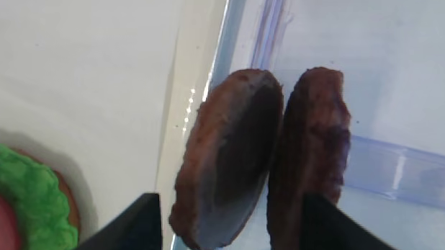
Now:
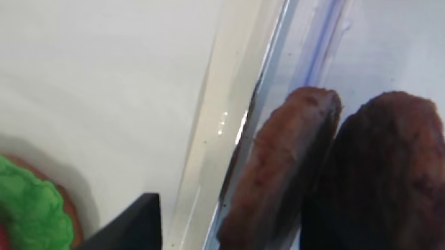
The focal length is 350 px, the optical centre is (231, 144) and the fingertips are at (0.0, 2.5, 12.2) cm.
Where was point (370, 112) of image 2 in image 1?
[299, 86]
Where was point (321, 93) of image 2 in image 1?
[254, 72]
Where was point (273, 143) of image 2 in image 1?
[210, 110]
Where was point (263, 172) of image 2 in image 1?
[202, 132]
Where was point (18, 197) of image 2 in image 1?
[20, 179]
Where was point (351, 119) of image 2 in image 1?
[291, 96]
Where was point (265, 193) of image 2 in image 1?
[204, 147]
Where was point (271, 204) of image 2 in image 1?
[210, 155]
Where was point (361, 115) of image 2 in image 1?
[296, 90]
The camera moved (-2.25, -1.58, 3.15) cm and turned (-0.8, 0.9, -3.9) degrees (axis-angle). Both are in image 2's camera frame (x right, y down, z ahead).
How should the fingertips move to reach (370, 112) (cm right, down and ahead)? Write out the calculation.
Match in image 1: (299, 86)
Lens distortion: small
Without the rotation = (299, 86) rotated by (0.8, -0.9, 3.9) degrees = (297, 86)
Disparity in x = 297 - 370 = -73 px
Pixels from centre = 297 - 231 = 66 px
Depth = (focal length * move right - pixels from centre * move ahead) / disparity = (350 * (-2.25) - 66 * 3.15) / (-73) = (-787.5 - 207.9) / (-73) = -995.4 / (-73) = 13.6 cm
Right of the camera = (x - centre x) * depth / focal length = (370 - 231) * 13.6 / 350 = 5.4 cm
Down from the camera = (y - centre y) * depth / focal length = (112 - 144) * 13.6 / 350 = -1.2 cm
Offset = (right, down, depth) - fingertips = (5.4, -1.2, 13.6) - (0.0, 2.5, 12.2) = (5.4, -3.7, 1.4) cm
Is that point where the fingertips would close? no
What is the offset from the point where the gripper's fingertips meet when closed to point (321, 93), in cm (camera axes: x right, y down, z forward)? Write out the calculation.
Match in image 1: (254, 72)
Lens distortion: small
Without the rotation = (254, 72) rotated by (0.8, -0.9, 3.9) degrees = (254, 69)
Disparity in x = 254 - 321 = -67 px
Pixels from centre = 254 - 231 = 23 px
Depth = (focal length * move right - pixels from centre * move ahead) / disparity = (350 * (-2.25) - 23 * 3.15) / (-67) = (-787.5 - 72.45) / (-67) = -859.95 / (-67) = 12.8 cm
Right of the camera = (x - centre x) * depth / focal length = (321 - 231) * 12.8 / 350 = 3.3 cm
Down from the camera = (y - centre y) * depth / focal length = (93 - 144) * 12.8 / 350 = -1.9 cm
Offset = (right, down, depth) - fingertips = (3.3, -1.9, 12.8) - (0.0, 2.5, 12.2) = (3.3, -4.4, 0.6) cm
Is that point where the fingertips would close? no
